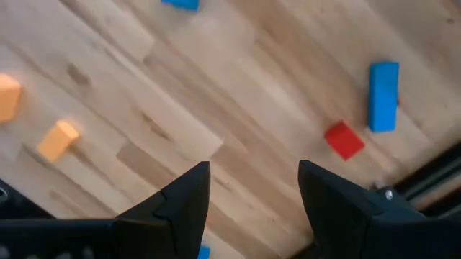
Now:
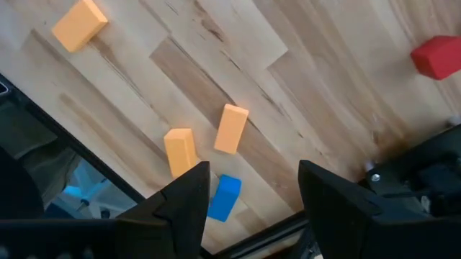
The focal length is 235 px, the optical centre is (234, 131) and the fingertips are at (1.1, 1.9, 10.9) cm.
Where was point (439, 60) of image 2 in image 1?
[339, 144]
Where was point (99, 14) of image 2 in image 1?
[71, 132]
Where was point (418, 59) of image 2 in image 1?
[329, 139]
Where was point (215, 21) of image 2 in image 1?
[160, 126]
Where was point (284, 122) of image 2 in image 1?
[235, 198]
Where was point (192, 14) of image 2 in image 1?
[143, 124]
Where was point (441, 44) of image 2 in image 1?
[342, 129]
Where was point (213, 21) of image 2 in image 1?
[159, 126]
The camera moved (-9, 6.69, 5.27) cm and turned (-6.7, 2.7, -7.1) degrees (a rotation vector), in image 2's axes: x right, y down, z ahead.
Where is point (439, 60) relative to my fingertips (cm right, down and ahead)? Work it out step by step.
In image 1: (339, 144)
Lens distortion: small
Without the rotation = (339, 144) rotated by (6.7, -2.7, 7.1) degrees = (325, 129)
Shift in x = 325 − 439 = -114 px
Pixels from centre = 325 − 234 = 91 px
Depth = (focal length × move right − pixels from centre × move ahead) / shift = (235 × (-9) − 91 × 5.27) / (-114) = (-2115 − 479.57) / (-114) = -2594.57 / (-114) = 22.8 cm
Right of the camera ≈ 20.1 cm
Down from the camera ≈ -7.0 cm
Offset = (right, down, depth) − fingertips = (20.1, -7.0, 22.8) − (1.1, 1.9, 10.9) = (19.0, -8.9, 11.9) cm
Is that point where the fingertips would close? no
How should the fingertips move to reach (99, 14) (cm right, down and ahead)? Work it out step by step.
In image 1: (71, 132)
Lens distortion: small
Without the rotation = (71, 132) rotated by (6.7, -2.7, 7.1) degrees = (55, 82)
Shift in y = 82 − 14 = 68 px
Pixels from centre = 82 − 131 = -49 px
Depth = (focal length × move down − pixels from centre × move ahead) / shift = (235 × 6.69 − (-49) × 5.27) / 68 = (1572.15 − (-258.23)) / 68 = 1830.38 / 68 = 26.9 cm
Right of the camera ≈ -15.7 cm
Down from the camera ≈ -13.5 cm
Offset = (right, down, depth) − fingertips = (-15.7, -13.5, 26.9) − (1.1, 1.9, 10.9) = (-16.8, -15.4, 16.0) cm
Is that point where the fingertips would close? no
